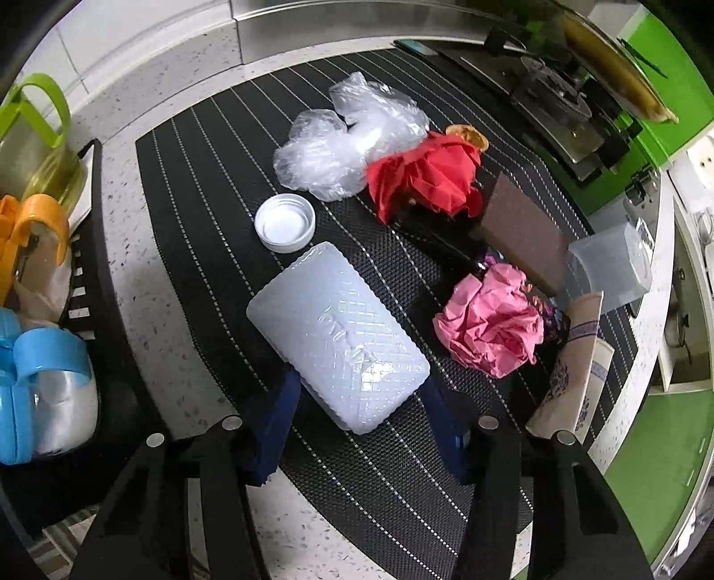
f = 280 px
Weighing the spot at column 251, row 373 against the spot at column 401, row 389 for camera distance, the nearer is the spot at column 401, row 389.
The photo places the spot at column 203, row 277 at a depth of 5 in.
When the spot at column 534, row 224 and the spot at column 198, row 507 are compared by distance to the camera, the closer is the spot at column 198, row 507.
The camera sees the spot at column 373, row 117 at a depth of 5 in.
The photo places the spot at column 450, row 255 at a depth of 6 in.
A straight line from the spot at column 203, row 277 to the spot at column 401, row 389 would be 5 in long.
